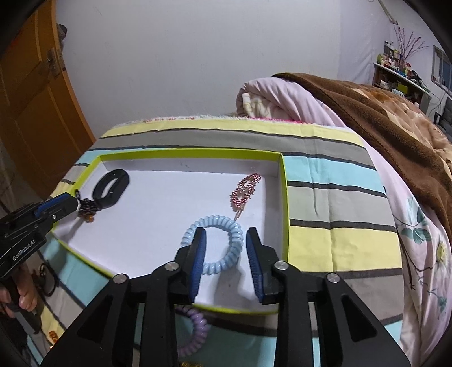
3D dist the black wristband at (x=112, y=188) to the pink beaded hair clip at (x=245, y=189): 17 centimeters
the pink beaded hair clip real width: 2 centimeters
viewer distance to the pink beaded hair clip: 18 centimeters
